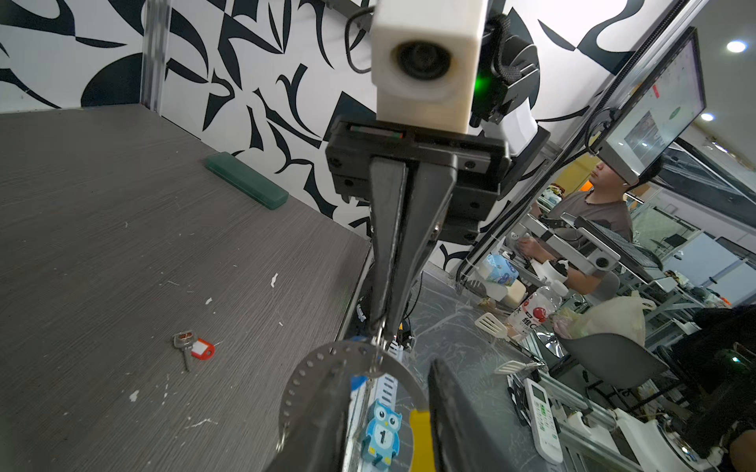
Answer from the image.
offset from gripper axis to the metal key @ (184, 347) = left: 269 millimetres / down: 207 millimetres
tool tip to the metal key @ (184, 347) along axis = 190 millimetres
